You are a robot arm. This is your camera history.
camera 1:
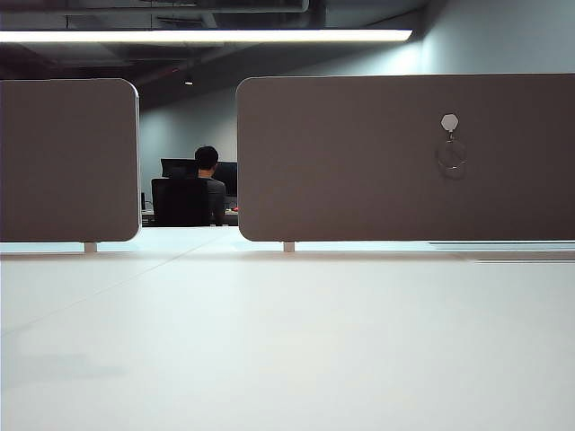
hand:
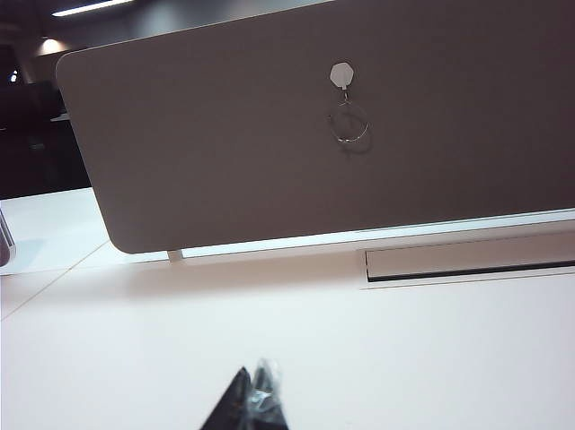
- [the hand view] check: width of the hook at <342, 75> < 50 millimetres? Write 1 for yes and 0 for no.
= 1
